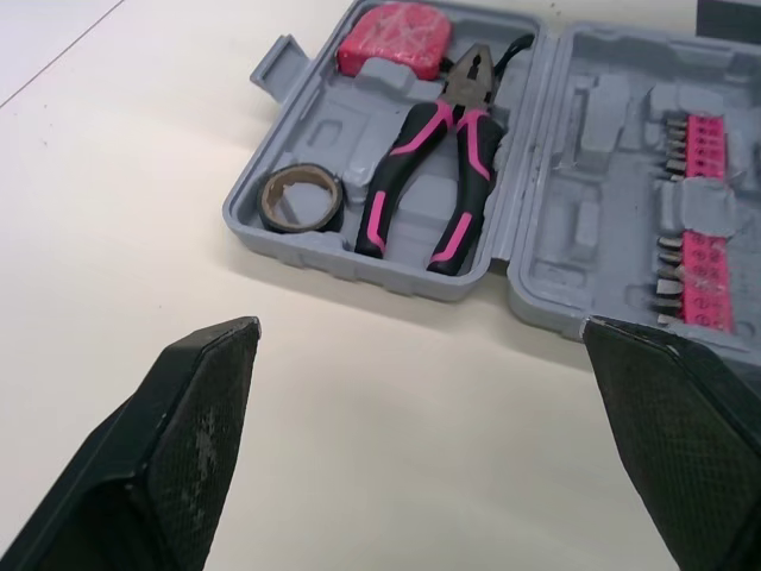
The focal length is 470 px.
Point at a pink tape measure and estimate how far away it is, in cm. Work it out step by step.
Position in the image: (392, 36)
Endpoints: (346, 38), (448, 43)
Size in the image = sqrt((448 - 346)**2 + (43 - 38)**2) = 102 px
Physical size ~ 6.0 cm
Distance from the camera = focal length * physical size / size in the image = 470 * 6.0 / 102 = 27.6 cm
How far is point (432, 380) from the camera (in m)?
0.183
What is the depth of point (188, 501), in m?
0.064
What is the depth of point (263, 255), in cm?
21.4
